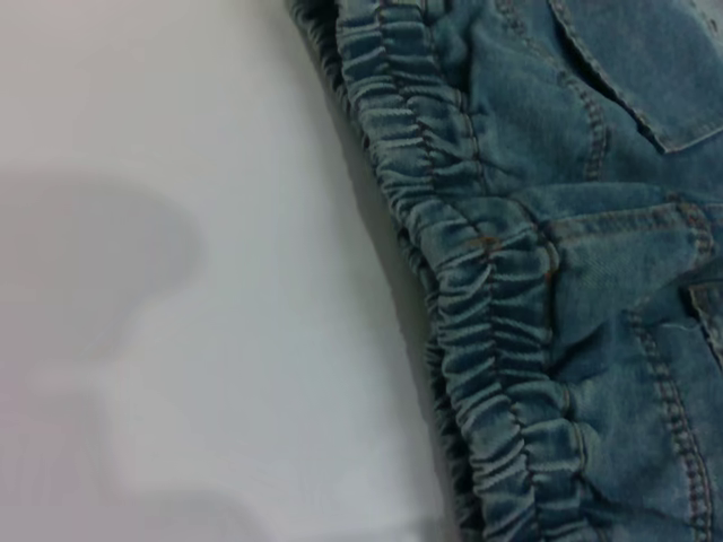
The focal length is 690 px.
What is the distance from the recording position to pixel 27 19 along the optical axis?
10.05 inches
